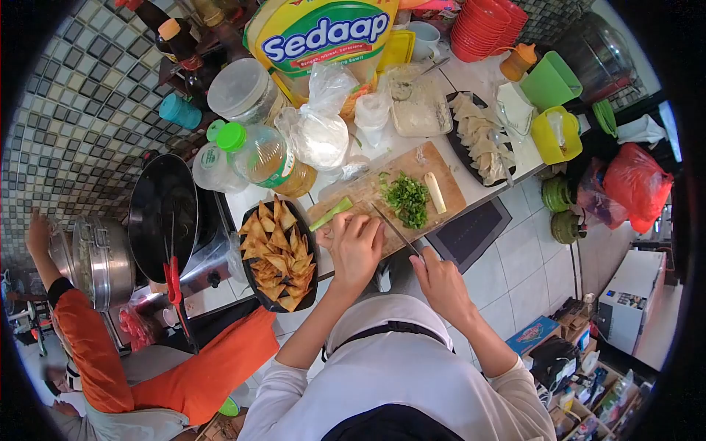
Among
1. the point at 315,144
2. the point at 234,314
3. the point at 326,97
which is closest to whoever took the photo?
the point at 326,97

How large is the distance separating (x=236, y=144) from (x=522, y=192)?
5.578 feet

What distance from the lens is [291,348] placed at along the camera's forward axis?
338mm

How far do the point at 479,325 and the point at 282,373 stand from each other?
31.4 cm

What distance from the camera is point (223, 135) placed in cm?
19.6

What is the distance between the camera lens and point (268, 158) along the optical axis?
248 millimetres

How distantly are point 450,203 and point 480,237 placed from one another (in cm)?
111.9

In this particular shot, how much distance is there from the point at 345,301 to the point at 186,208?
500 millimetres

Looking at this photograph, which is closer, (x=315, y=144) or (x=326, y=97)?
(x=326, y=97)

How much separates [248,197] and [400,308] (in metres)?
0.396

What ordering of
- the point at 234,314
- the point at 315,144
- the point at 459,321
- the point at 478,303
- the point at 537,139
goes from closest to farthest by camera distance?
the point at 459,321 → the point at 315,144 → the point at 537,139 → the point at 234,314 → the point at 478,303

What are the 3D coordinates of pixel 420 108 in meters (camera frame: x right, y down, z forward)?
(0.157, -0.245, 0.400)

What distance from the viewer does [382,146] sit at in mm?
418

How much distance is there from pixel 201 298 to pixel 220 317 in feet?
1.196

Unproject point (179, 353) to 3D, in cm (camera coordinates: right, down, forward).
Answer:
(-57.5, 44.0, 53.6)

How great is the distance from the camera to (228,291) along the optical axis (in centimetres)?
65.7

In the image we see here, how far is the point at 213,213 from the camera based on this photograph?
530 millimetres

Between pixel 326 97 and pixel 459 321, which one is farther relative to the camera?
pixel 459 321

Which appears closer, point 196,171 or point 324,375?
point 324,375

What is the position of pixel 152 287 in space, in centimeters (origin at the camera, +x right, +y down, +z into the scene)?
(-65.5, 20.5, 54.7)

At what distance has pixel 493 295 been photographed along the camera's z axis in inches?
49.44

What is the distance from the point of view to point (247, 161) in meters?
0.282

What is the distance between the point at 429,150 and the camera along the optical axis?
354mm
